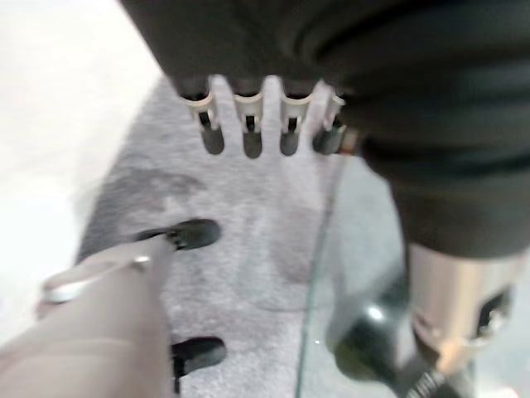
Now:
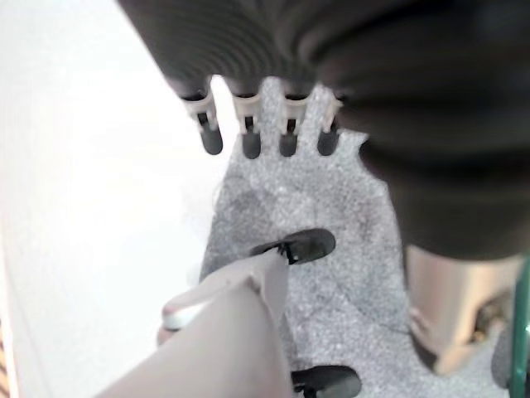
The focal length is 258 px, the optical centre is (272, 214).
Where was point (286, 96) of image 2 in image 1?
on the gripper
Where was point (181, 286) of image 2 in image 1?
[52, 265]
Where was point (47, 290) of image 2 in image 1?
out of view
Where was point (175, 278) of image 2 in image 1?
[44, 255]
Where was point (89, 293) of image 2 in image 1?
out of view
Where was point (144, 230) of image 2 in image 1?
[8, 200]
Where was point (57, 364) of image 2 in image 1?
out of view
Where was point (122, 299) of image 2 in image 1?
out of view
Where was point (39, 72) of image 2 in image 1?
out of view
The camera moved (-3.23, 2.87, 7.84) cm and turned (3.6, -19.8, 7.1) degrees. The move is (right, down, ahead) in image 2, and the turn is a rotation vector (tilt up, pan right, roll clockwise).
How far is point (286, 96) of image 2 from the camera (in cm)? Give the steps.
Match in image 1: it moves with the camera, so can't triangulate
Estimated depth ≈ 13.4 cm
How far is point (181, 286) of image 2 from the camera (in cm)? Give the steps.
Match in image 1: (52, 265)
Lens distortion: small
Without the rotation = (52, 265) rotated by (-3.6, 19.8, -7.1) degrees = (180, 288)
Parallax in y = 288 - 286 = 2 px, too small to triangulate
Estimated depth ≈ 62.5 cm
